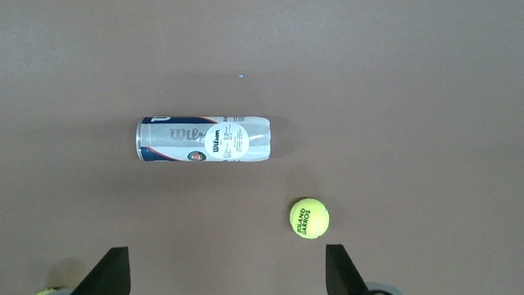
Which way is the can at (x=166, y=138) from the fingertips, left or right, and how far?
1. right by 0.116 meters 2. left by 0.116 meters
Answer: 2. left by 0.116 meters
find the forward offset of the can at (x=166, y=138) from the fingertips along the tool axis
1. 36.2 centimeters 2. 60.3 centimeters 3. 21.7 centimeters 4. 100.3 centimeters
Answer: 1. 36.2 centimeters
